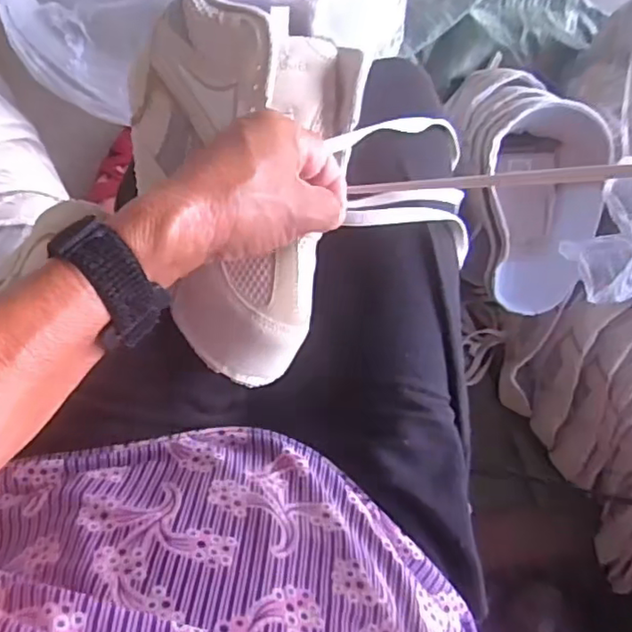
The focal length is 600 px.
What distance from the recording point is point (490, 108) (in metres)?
0.734

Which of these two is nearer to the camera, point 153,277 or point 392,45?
point 153,277

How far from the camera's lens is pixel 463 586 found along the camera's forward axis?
0.370 m

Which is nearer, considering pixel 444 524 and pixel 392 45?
pixel 444 524

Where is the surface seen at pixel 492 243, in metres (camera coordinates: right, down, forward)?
(0.198, -0.084, 0.736)

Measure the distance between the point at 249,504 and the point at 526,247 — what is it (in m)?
0.574

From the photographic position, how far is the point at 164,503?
285 millimetres

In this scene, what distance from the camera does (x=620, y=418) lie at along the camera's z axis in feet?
2.440

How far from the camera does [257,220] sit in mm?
266

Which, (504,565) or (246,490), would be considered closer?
(246,490)

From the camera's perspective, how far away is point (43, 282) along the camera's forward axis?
22.2 cm

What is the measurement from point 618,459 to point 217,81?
658mm

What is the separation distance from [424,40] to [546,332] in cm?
39.2

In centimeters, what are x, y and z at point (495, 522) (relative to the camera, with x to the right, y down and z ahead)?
(23.4, 28.0, 85.3)

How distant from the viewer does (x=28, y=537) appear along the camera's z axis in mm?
278

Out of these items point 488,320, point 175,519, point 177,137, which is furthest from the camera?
point 488,320

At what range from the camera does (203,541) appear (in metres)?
0.270

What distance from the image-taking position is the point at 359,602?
0.900ft

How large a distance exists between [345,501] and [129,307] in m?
0.172

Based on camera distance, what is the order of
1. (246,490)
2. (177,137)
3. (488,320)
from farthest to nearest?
(488,320)
(177,137)
(246,490)

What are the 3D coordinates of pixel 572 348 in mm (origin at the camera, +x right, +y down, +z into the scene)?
(292, 39, 753)

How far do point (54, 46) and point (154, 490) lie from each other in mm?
510

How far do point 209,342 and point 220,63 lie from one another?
0.513 feet
